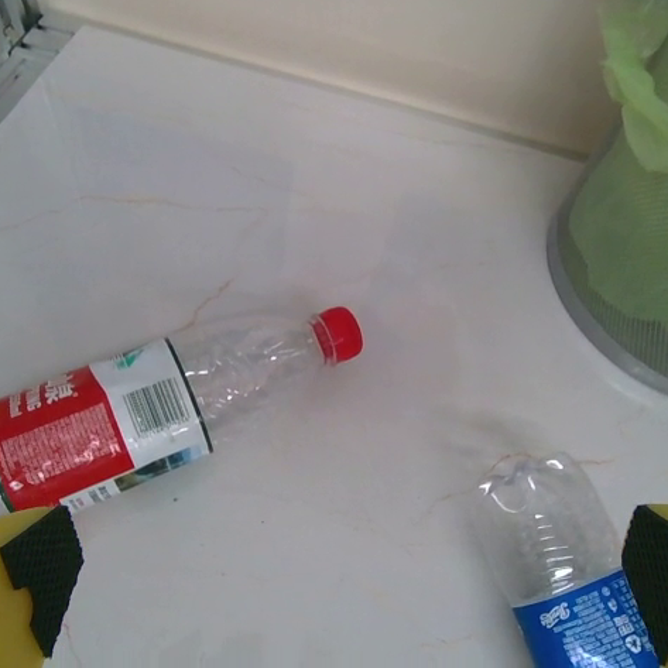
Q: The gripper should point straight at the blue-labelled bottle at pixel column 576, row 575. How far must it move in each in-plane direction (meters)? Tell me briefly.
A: Move 0.110m right and 0.147m down.
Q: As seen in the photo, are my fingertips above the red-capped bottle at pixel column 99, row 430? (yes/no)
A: No.
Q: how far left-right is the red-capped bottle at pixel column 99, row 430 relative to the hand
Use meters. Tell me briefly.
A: Should be 0.113m left.
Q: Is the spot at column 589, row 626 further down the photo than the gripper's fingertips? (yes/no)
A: Yes.
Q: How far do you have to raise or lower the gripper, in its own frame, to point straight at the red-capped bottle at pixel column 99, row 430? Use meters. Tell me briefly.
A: Shift 0.081m down.
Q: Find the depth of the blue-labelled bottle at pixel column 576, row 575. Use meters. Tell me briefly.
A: 0.261m, roughly.
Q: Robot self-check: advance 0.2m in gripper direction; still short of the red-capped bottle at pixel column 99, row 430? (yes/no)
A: no
